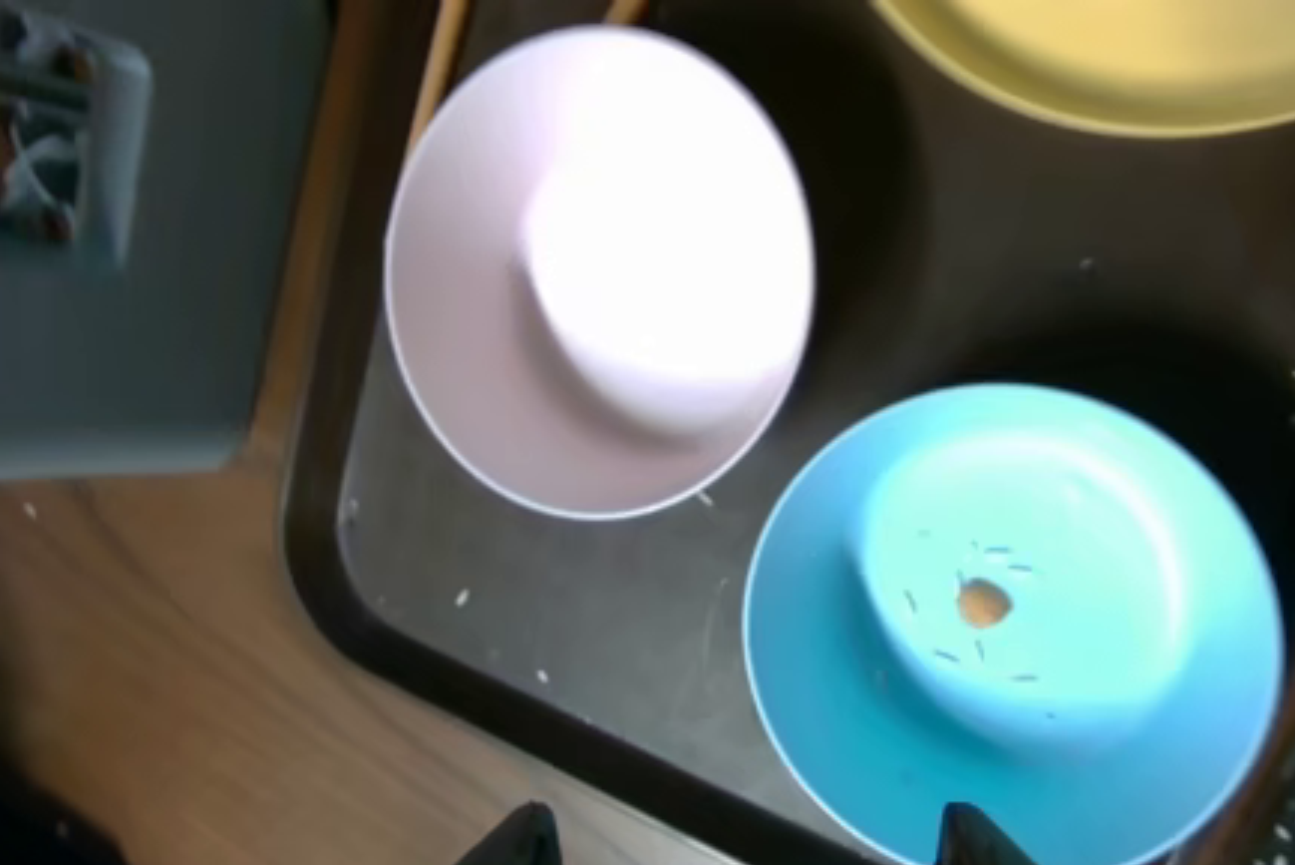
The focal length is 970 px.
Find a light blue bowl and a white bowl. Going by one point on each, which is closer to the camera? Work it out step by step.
Light blue bowl: pixel (1087, 728), depth ≈ 26.0 cm
White bowl: pixel (602, 279), depth ≈ 28.8 cm
Comparison: 26.0 < 28.8
Closer to the camera: light blue bowl
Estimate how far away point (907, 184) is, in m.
0.26
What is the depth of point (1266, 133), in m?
0.23
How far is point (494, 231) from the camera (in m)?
0.28
